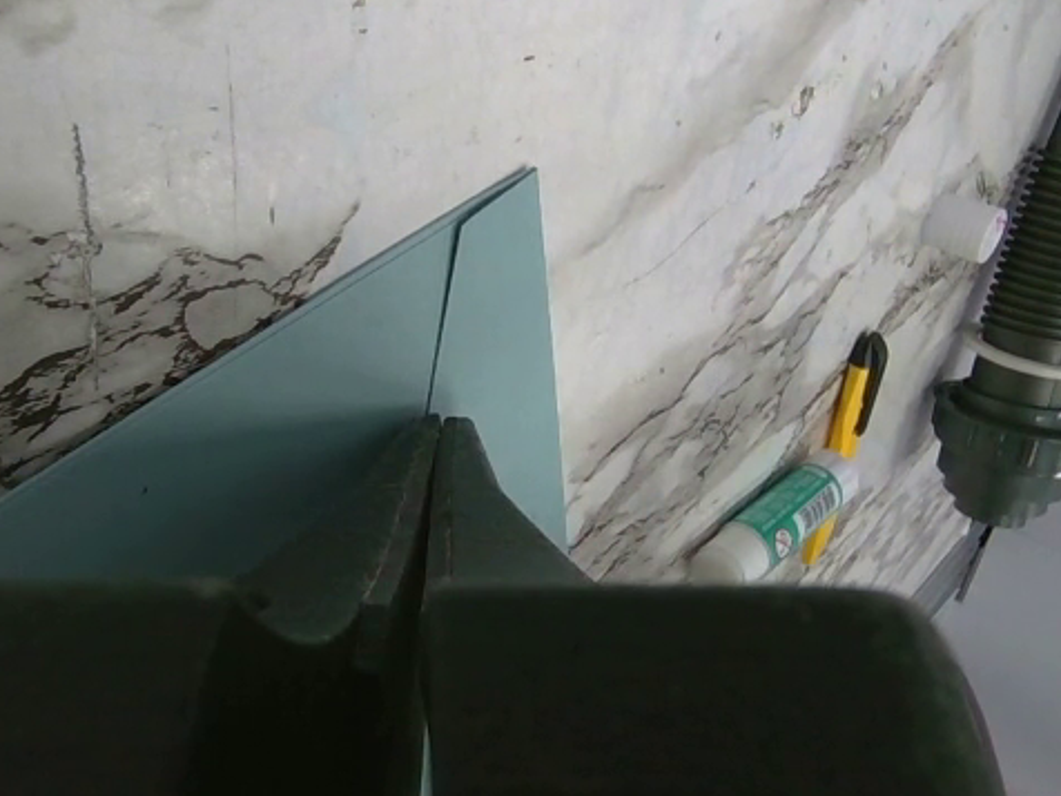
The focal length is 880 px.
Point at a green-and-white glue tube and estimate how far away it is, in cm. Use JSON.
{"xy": [776, 520], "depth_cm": 27.6}
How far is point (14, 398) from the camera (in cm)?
9.9
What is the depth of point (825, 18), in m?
0.198
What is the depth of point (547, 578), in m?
0.081
